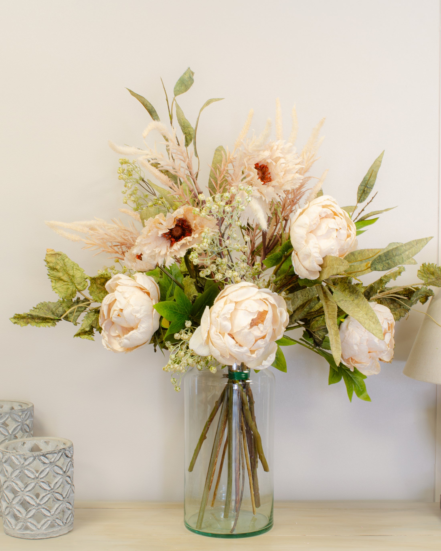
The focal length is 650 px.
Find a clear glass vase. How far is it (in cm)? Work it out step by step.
Position in the image: (229, 452)
Endpoints: (227, 536), (232, 366)
Apparent span = √((232 - 227)² + (536 - 366)²) = 170 px
Physical span ≈ 27.0 cm
Distance = focal length · physical span / apparent span = 650 · 27.0 / 170 = 103.2 cm
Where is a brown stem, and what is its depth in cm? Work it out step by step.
Position in the image: (206, 431)
Endpoints: (188, 471), (224, 389)
Apparent span = √((224 - 188)² + (471 - 389)²) = 90 px
Physical span ≈ 14.4 cm
Distance = focal length · physical span / apparent span = 650 · 14.4 / 90 = 104.0 cm
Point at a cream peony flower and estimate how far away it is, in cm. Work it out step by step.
Position in the image: (241, 327)
Endpoints: (195, 351), (285, 305)
Apparent span = √((285 - 195)² + (351 - 305)²) = 101 px
Physical span ≈ 13.6 cm
Distance = focal length · physical span / apparent span = 650 · 13.6 / 101 = 87.5 cm
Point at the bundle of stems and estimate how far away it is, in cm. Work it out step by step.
Position in the image: (236, 448)
Endpoints: (231, 533), (235, 364)
Apparent span = √((235 - 231)² + (533 - 364)²) = 169 px
Physical span ≈ 26.5 cm
Distance = focal length · physical span / apparent span = 650 · 26.5 / 169 = 101.9 cm
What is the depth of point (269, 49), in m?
1.221
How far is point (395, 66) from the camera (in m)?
1.228
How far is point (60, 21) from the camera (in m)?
1.209
